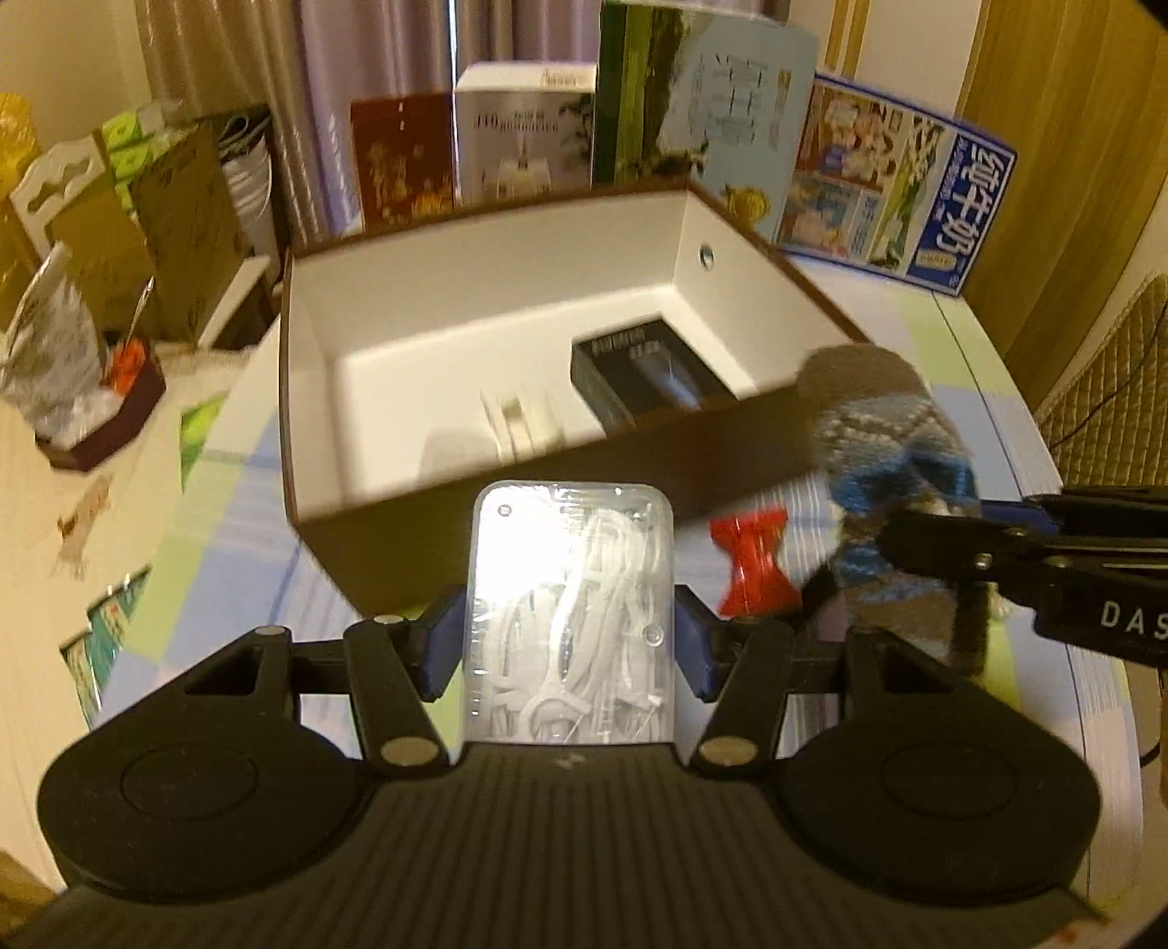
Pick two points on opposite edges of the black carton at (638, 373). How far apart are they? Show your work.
Physical size ≈ 9.3 cm
Edges: (577, 391), (698, 357)
Apparent size = √((698 − 577)² + (391 − 357)²) = 126 px
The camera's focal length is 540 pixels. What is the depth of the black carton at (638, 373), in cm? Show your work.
Depth = focal length × physical size ÷ apparent size = 540 × 9.3 ÷ 126 = 39.9 cm
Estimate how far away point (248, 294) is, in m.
1.097
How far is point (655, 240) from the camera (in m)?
0.461
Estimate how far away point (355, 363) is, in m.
0.432
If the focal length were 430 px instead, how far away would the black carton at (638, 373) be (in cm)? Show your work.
Depth = focal length × physical size ÷ apparent size = 430 × 9.3 ÷ 126 = 31.7 cm
